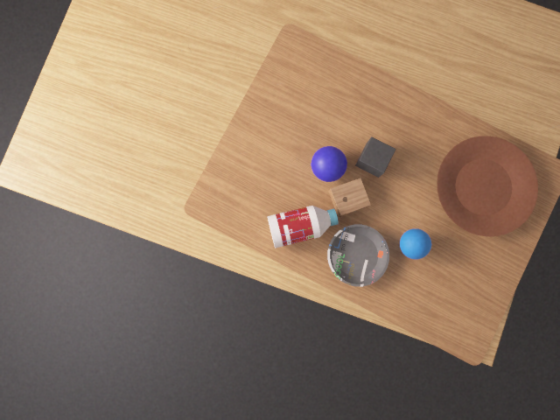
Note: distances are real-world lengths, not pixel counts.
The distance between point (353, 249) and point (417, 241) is 0.12 m.
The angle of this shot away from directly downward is 6 degrees.
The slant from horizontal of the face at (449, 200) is 24 degrees.
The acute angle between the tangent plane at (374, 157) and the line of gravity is 90 degrees.
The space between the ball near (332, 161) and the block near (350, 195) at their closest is 0.01 m.
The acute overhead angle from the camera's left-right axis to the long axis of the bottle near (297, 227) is 14 degrees.
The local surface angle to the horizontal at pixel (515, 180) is 22 degrees.
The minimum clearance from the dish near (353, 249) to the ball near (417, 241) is 0.02 m.
